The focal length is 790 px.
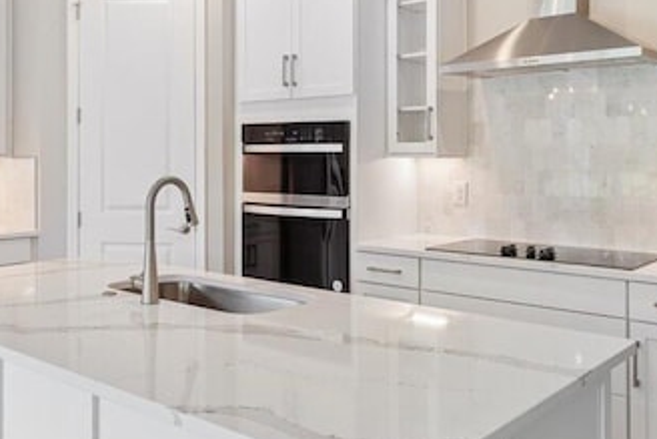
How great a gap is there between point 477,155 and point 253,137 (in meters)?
1.14

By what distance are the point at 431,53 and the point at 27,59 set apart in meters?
2.31

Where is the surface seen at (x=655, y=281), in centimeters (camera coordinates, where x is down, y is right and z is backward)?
(21, 116, -299)

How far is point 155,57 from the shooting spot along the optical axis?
13.6 feet

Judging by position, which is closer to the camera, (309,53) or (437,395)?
(437,395)

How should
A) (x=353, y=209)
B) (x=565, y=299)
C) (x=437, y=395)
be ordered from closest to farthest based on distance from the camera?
(x=437, y=395)
(x=565, y=299)
(x=353, y=209)

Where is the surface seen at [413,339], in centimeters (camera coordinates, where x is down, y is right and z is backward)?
(27, 19, -187)

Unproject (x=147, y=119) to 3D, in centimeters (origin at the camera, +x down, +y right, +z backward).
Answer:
(-54, -99, -418)

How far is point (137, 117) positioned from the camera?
4.18 meters

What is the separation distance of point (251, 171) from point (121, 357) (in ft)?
8.27

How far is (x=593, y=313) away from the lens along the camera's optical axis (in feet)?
10.3

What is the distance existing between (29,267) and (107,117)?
1600 millimetres

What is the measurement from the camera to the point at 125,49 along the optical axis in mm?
4153

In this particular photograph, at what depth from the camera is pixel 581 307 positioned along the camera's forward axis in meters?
3.17

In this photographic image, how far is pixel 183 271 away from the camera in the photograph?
2.72m

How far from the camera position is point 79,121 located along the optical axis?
4.23m

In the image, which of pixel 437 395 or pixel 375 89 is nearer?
pixel 437 395

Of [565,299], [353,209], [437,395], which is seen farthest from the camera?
[353,209]

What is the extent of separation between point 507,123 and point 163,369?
9.04 ft

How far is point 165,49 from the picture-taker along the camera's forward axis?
4.15m

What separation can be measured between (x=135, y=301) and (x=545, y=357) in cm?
113

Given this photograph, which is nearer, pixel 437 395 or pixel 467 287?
pixel 437 395

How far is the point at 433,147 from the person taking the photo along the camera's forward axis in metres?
3.84
